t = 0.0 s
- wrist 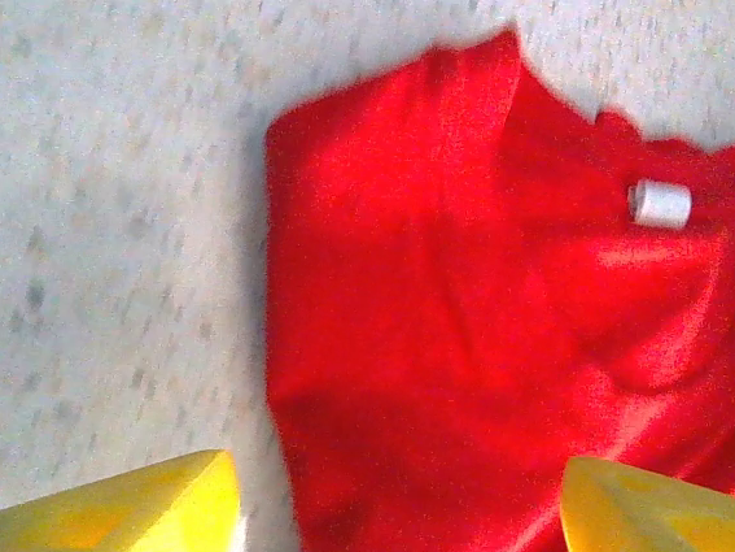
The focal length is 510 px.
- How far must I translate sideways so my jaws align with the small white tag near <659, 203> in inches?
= right by 3.5
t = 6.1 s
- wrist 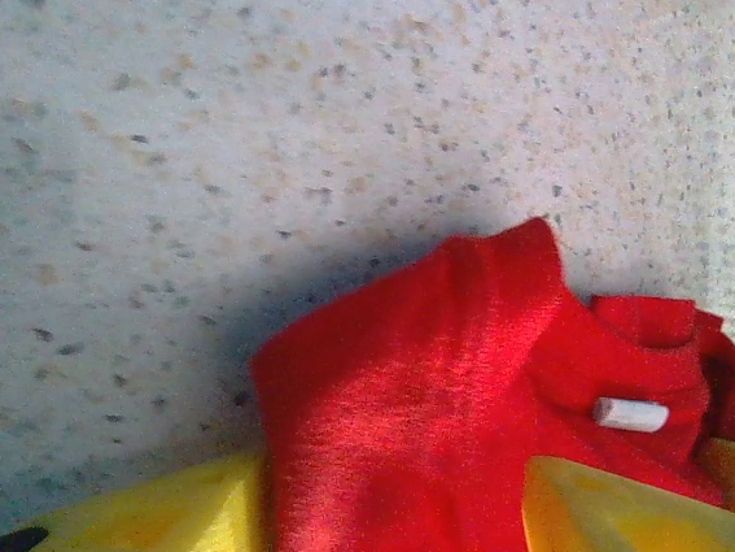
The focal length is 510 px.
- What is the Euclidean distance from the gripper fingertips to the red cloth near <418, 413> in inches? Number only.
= 0.5
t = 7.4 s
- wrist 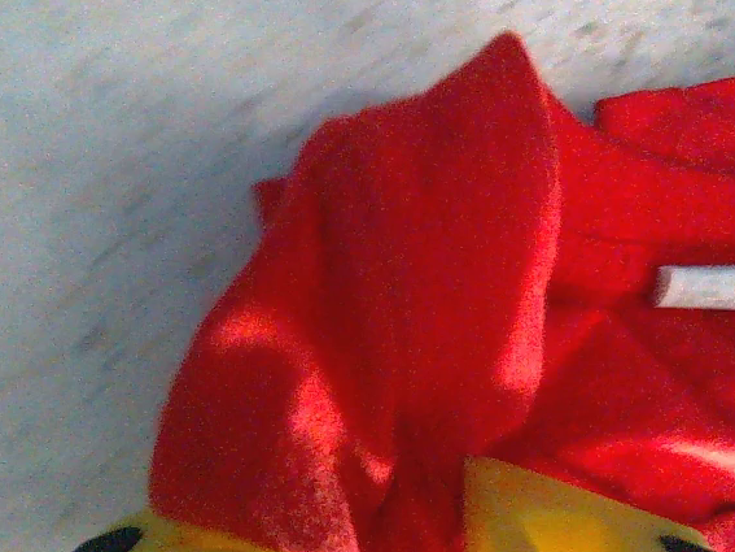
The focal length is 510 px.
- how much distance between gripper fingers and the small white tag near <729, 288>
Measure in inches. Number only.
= 3.2
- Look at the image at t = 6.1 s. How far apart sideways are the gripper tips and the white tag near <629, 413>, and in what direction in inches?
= right by 2.9
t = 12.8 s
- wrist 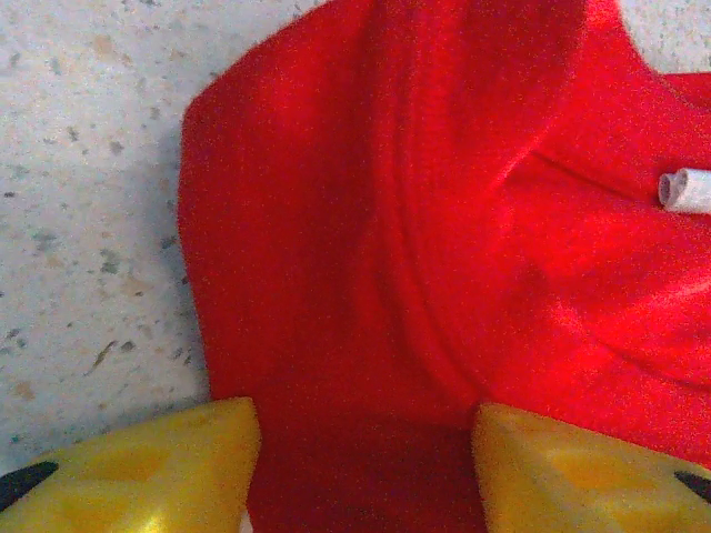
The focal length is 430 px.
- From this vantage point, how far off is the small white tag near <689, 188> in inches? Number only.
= 5.3
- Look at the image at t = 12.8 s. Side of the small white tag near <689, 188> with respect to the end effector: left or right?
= right
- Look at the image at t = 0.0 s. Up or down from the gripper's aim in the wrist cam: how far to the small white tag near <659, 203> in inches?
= up by 0.9
